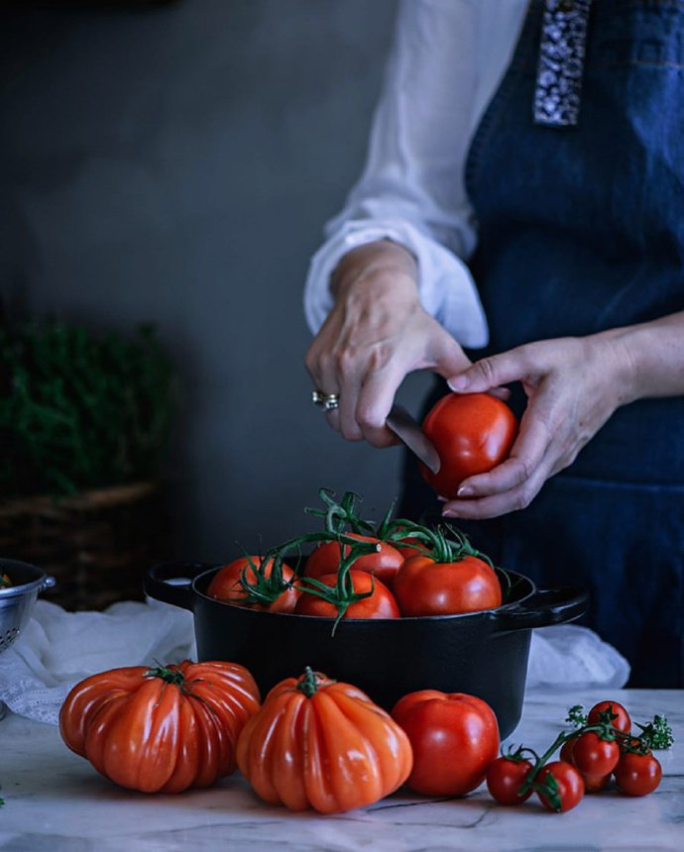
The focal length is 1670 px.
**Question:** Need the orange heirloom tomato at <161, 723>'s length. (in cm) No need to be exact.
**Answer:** 13 cm

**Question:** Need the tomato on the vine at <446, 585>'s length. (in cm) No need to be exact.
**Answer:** 7 cm

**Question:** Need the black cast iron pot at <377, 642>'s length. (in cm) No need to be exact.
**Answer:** 30 cm

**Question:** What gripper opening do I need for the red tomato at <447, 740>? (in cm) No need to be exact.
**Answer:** 7 cm

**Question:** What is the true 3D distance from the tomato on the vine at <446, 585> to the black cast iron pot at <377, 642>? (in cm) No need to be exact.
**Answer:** 6 cm

